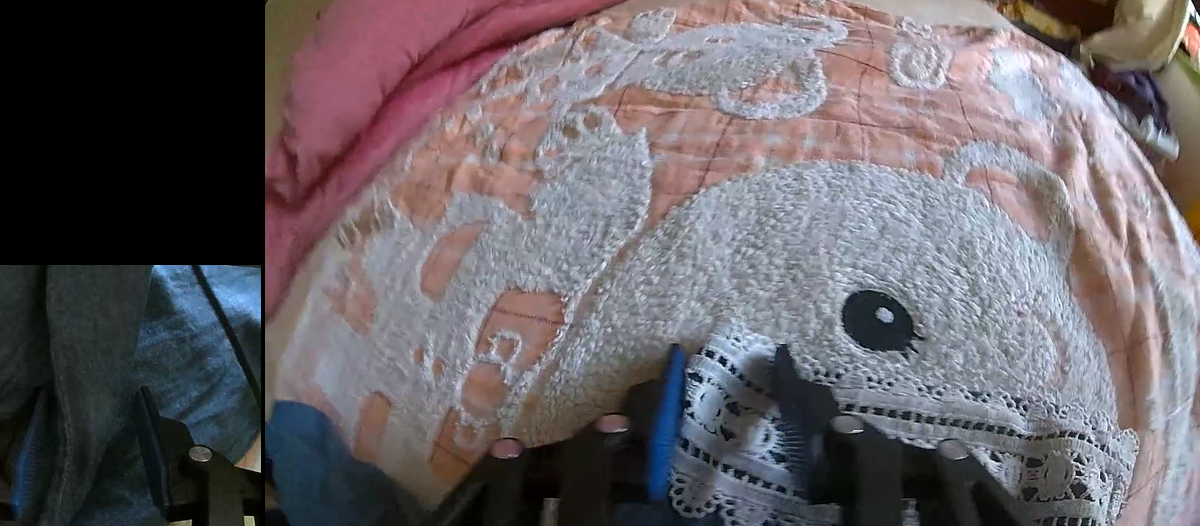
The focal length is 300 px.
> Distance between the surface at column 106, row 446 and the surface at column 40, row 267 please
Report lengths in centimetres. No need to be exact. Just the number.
8
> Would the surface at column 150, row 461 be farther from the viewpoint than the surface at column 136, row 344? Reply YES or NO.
NO.
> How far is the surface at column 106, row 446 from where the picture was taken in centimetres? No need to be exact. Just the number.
12
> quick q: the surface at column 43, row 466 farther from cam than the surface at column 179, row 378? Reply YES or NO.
NO.
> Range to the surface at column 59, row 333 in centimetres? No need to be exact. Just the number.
11
